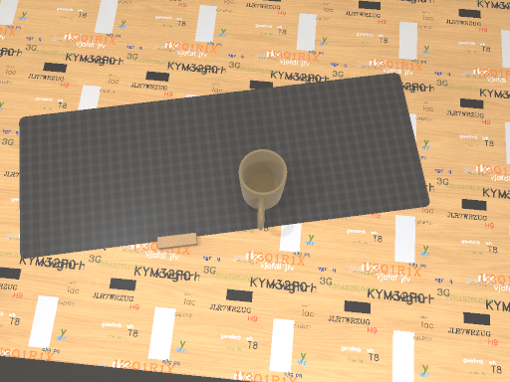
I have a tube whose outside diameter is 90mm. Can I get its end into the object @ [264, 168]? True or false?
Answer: false
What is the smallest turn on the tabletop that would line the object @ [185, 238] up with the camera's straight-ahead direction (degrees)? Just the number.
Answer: 83
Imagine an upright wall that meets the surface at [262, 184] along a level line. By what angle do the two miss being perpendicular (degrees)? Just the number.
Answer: 0
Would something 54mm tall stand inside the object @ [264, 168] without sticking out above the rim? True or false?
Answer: true
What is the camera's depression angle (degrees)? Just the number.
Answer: 73
